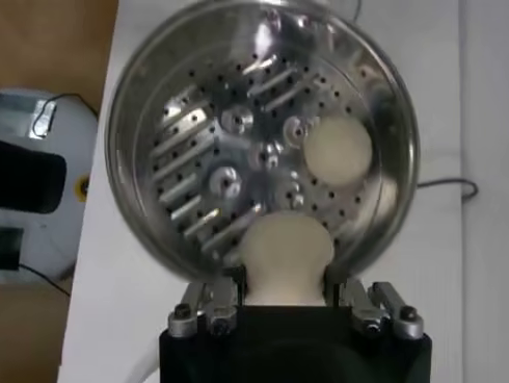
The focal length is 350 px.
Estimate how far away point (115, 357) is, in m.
0.473
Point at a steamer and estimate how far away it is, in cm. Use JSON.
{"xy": [155, 115], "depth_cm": 37.9}
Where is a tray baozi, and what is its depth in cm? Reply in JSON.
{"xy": [336, 148], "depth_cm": 36.0}
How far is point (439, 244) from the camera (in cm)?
54.4
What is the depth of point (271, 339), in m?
0.144
